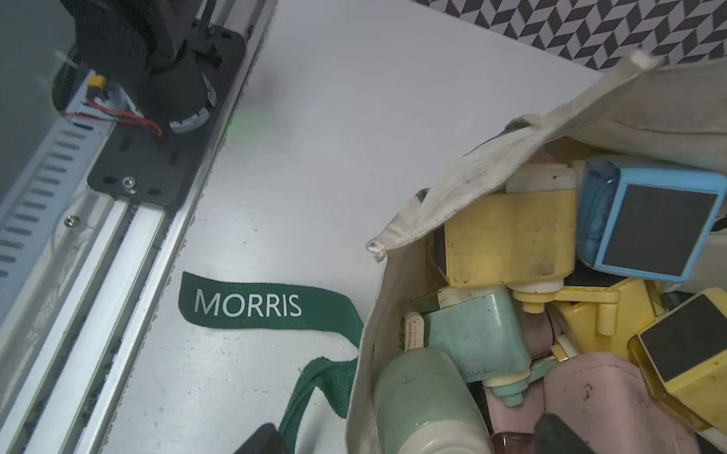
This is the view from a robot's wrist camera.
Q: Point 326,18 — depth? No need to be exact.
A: 45 cm.
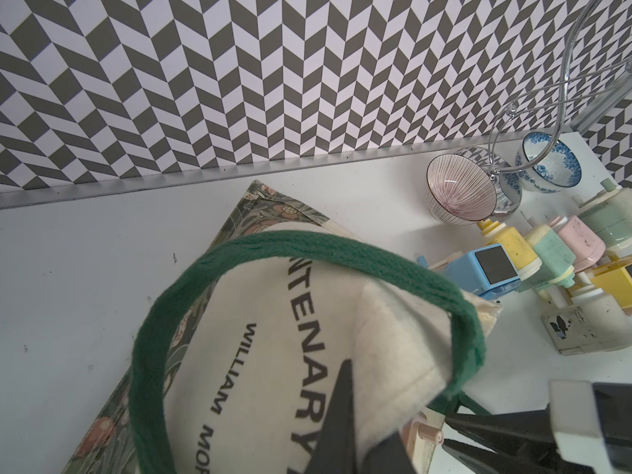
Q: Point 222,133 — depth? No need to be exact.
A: 39 cm.
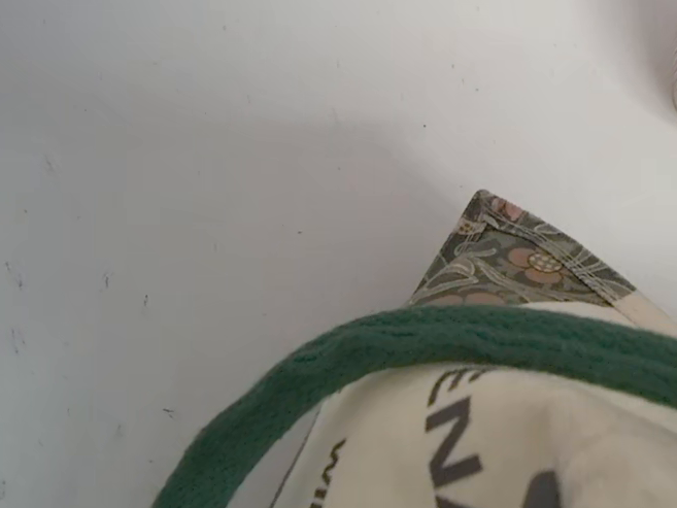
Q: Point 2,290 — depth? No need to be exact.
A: 31 cm.
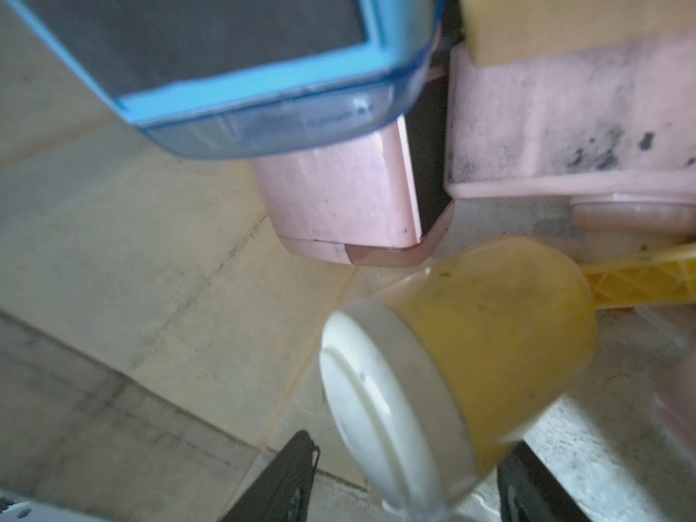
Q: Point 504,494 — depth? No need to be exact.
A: 7 cm.
